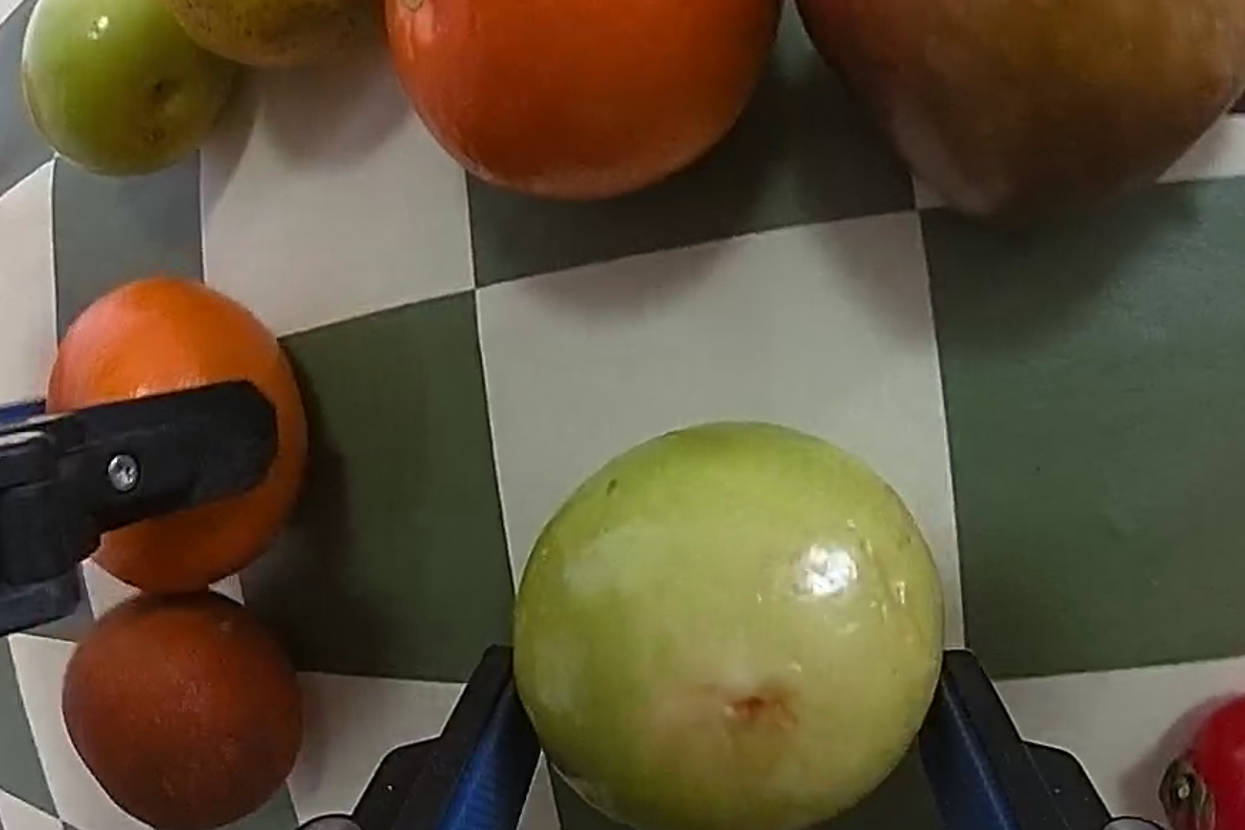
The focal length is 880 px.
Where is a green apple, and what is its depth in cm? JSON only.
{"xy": [729, 629], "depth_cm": 7.6}
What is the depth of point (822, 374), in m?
0.115
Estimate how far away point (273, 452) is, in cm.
10.5
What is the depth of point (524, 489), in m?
0.132
